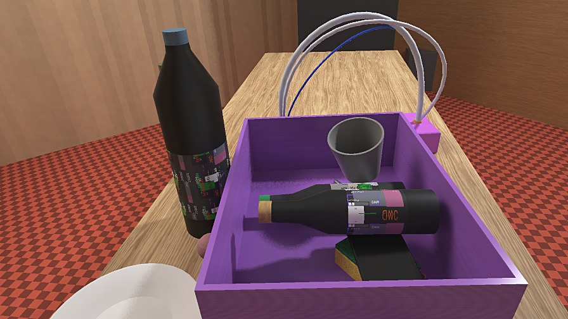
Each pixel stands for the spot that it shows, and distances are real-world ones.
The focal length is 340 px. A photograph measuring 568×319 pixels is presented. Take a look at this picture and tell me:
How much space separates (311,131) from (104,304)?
0.435 m

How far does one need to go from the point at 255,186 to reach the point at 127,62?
94.26 inches

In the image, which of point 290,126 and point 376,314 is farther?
point 290,126

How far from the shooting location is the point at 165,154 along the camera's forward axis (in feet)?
8.049

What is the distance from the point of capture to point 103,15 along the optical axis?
7.911 ft

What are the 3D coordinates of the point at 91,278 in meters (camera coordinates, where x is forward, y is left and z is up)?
(1.494, 0.838, -0.518)

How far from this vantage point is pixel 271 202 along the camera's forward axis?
0.463 m

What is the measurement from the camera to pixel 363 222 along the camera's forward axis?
0.436 metres

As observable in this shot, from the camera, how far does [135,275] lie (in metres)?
0.470

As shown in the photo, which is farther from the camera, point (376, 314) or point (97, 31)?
point (97, 31)

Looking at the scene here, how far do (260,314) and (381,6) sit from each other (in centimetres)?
199.9

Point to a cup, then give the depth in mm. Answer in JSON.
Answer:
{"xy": [357, 142], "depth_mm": 592}

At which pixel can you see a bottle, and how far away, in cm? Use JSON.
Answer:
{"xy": [192, 131], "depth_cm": 45.3}

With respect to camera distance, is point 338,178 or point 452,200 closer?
point 452,200

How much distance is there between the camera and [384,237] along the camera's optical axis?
45.4cm

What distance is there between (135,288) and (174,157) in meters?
0.182

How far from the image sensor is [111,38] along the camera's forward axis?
2495 mm

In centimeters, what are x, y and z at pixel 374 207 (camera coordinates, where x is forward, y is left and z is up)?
(43.5, -11.5, -6.1)

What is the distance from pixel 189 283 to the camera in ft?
1.472
